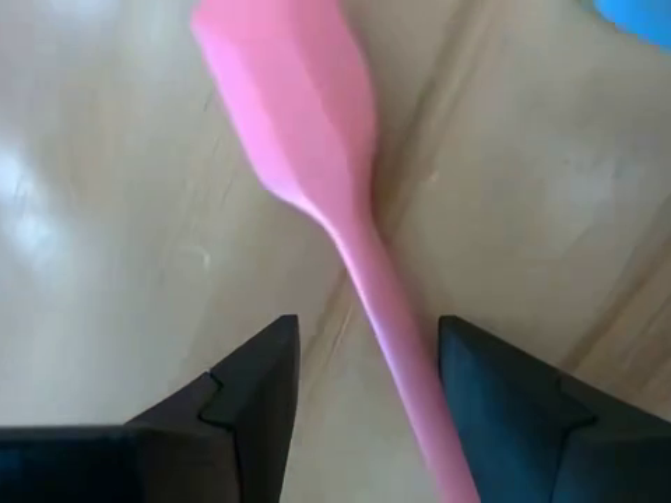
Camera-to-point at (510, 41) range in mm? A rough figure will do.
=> about 93 mm
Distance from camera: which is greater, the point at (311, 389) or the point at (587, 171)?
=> the point at (311, 389)
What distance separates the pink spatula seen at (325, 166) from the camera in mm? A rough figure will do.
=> about 102 mm
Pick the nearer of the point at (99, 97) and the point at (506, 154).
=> the point at (506, 154)
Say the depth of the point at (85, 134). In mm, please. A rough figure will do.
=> about 129 mm
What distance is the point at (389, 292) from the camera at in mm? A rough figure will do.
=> about 103 mm
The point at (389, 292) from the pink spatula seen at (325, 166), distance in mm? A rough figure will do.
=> about 32 mm
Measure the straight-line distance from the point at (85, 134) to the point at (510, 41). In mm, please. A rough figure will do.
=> about 115 mm
